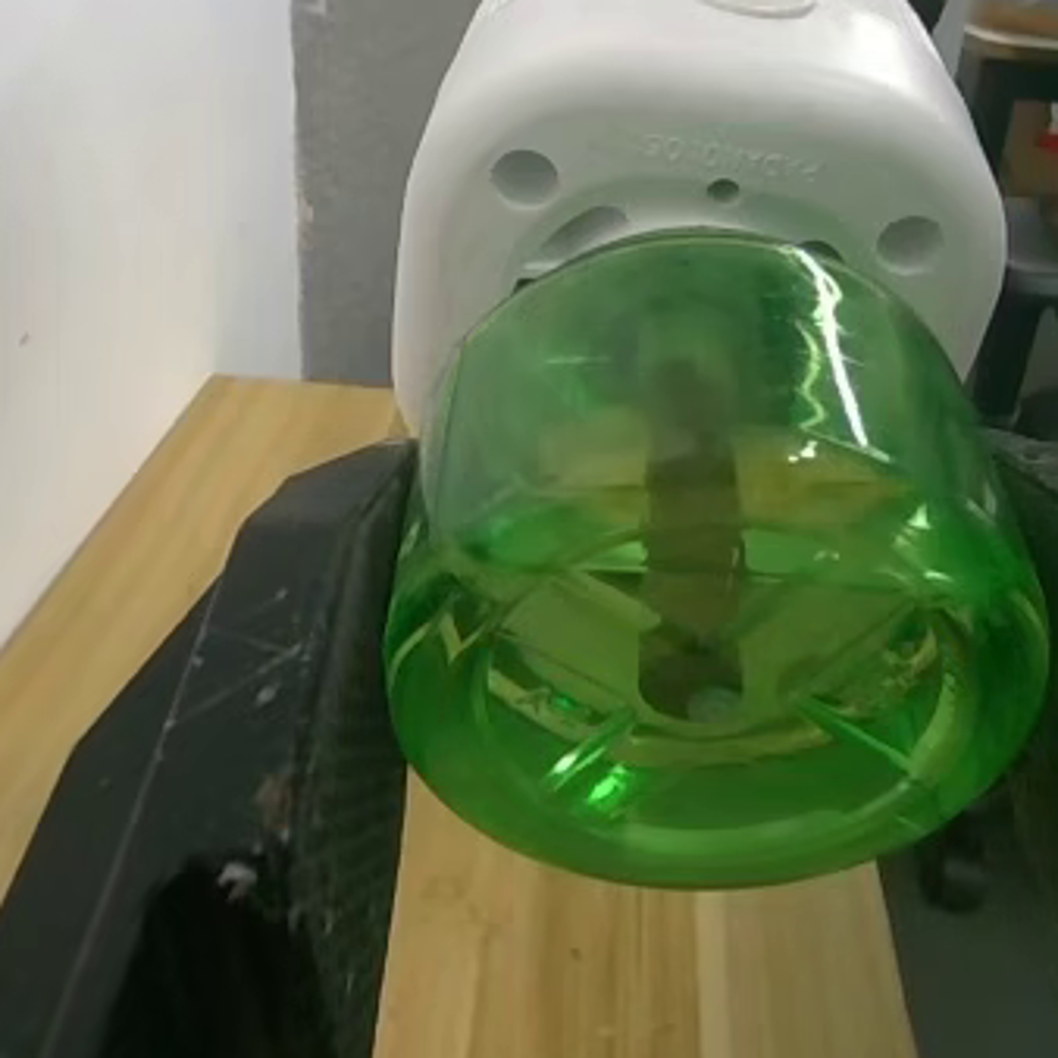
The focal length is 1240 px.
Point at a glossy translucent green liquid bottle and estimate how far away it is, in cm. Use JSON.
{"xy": [718, 630], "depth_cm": 7.5}
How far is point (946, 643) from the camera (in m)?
0.075
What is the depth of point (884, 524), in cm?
7.3
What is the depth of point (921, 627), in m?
0.074
